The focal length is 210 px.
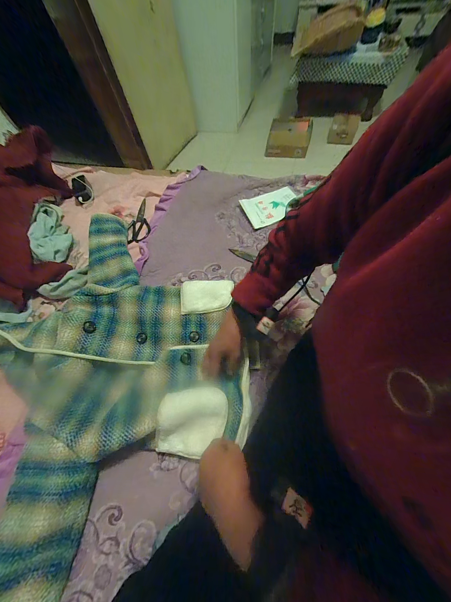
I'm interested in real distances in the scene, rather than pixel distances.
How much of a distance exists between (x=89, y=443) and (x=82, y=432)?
0.109ft

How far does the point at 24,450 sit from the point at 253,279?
1.727ft

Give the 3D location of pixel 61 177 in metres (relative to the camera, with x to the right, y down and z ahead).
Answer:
(-0.673, -0.508, 0.863)

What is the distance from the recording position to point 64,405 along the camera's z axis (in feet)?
1.325

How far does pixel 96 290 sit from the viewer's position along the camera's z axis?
20.40 inches

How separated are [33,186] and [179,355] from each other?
0.881 metres

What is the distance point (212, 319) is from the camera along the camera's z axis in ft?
1.692

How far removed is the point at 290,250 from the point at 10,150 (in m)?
1.048

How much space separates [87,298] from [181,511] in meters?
0.481

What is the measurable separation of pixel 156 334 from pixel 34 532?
36.9 centimetres

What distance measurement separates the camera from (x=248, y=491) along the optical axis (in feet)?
0.802

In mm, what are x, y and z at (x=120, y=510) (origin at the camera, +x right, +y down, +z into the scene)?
(-198, 394, 397)

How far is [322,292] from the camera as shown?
0.553m

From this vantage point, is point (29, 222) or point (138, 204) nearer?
point (29, 222)

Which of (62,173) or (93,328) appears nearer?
(93,328)

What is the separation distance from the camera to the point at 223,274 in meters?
0.610

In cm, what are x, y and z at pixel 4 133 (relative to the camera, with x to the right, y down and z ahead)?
(-98.1, -74.7, 93.6)

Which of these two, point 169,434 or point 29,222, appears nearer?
point 169,434

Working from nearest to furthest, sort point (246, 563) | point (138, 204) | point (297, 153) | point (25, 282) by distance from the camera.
1. point (246, 563)
2. point (25, 282)
3. point (138, 204)
4. point (297, 153)

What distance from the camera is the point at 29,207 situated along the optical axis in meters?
0.691

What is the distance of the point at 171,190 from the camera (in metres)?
0.784

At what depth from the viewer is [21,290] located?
606 millimetres

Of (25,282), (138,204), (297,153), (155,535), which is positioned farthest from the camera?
(297,153)
